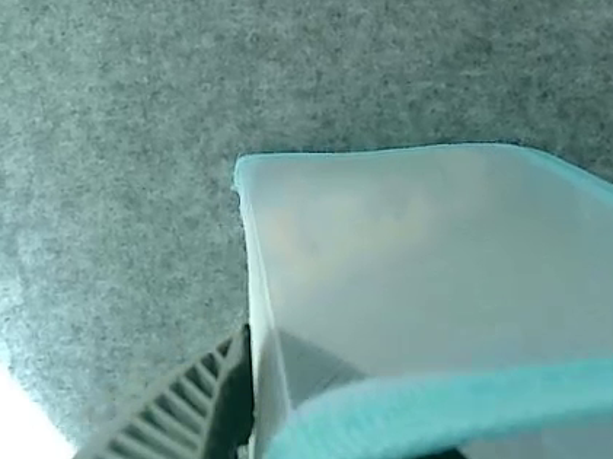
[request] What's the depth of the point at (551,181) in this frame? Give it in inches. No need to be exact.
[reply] 10 inches from the camera.
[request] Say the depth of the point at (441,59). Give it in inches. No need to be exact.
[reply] Approximately 11 inches.
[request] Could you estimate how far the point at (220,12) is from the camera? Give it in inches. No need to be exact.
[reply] Roughly 11 inches from the viewpoint.
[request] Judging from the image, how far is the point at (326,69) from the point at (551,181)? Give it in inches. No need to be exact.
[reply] They're about 4 inches apart.
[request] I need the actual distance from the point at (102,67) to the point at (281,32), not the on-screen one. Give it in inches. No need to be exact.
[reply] Roughly 3 inches.
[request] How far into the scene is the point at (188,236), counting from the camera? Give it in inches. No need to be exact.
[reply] Somewhere near 11 inches.
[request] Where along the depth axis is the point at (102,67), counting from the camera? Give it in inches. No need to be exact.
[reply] About 11 inches.
